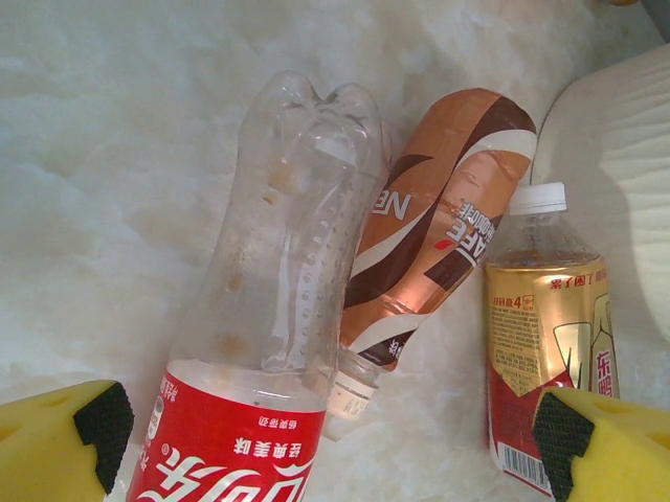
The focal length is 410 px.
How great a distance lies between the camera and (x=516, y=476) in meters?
0.246

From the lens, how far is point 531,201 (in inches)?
9.65

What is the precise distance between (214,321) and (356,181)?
0.072m

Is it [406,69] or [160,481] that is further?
[406,69]

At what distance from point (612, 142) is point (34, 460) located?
0.992ft

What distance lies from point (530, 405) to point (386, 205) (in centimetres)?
14.8

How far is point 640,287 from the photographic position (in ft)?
0.818

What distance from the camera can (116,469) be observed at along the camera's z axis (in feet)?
0.295

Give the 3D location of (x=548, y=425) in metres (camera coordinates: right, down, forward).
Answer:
(0.049, 0.038, 0.090)

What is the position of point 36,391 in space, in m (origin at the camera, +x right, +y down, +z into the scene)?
(-0.106, 0.050, 0.147)

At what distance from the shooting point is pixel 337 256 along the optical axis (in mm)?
149

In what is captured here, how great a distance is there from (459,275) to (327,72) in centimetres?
12.0

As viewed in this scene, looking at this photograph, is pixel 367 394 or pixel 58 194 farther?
pixel 367 394

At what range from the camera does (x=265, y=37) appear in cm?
19.0

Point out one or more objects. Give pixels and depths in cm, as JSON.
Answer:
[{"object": "red-labelled cola bottle", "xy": [236, 450], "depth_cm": 12.6}, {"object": "barcode", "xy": [520, 460], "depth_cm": 24.3}]

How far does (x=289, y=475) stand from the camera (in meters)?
0.134

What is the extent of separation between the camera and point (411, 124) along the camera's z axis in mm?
238

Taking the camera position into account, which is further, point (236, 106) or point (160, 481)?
point (236, 106)
